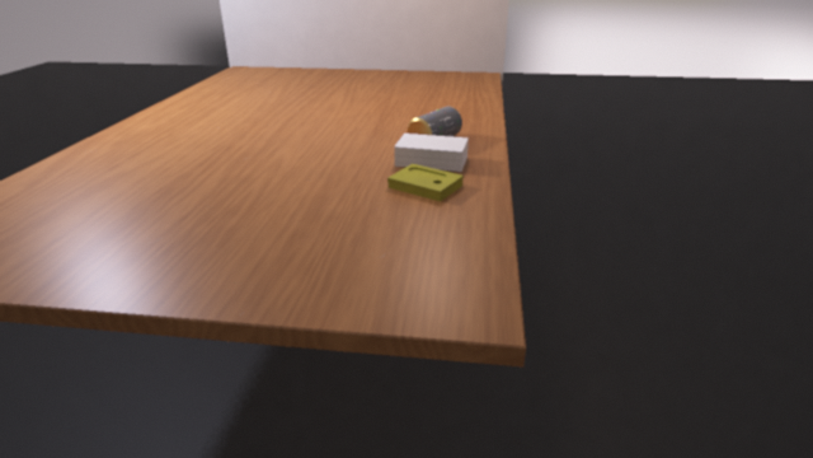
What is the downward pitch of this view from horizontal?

28 degrees

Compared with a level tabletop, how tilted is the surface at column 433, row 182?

2 degrees

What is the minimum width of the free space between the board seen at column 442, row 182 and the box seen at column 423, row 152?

3 cm

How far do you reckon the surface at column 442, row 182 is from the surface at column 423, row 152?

12 cm

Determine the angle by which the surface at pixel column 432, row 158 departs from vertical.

0 degrees

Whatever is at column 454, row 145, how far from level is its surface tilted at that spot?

2 degrees

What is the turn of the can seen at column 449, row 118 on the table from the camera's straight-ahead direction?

39 degrees

